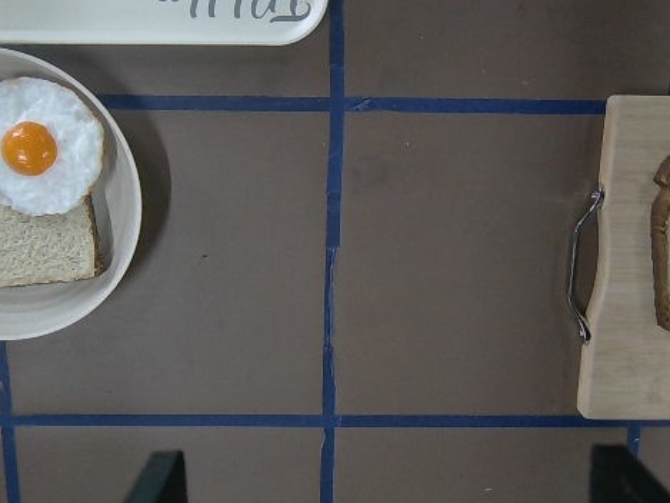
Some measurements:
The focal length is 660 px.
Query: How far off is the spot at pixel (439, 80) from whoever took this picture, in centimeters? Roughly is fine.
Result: Approx. 45 centimeters.
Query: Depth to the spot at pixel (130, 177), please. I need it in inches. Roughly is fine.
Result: Approx. 18 inches.
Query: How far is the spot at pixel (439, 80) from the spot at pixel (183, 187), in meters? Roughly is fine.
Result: Approx. 0.19 meters.
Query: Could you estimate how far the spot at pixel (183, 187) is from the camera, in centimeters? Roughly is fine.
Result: Approx. 47 centimeters.
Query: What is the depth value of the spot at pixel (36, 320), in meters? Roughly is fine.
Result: Approx. 0.47 meters.
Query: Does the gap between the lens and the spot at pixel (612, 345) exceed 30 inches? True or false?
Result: False.
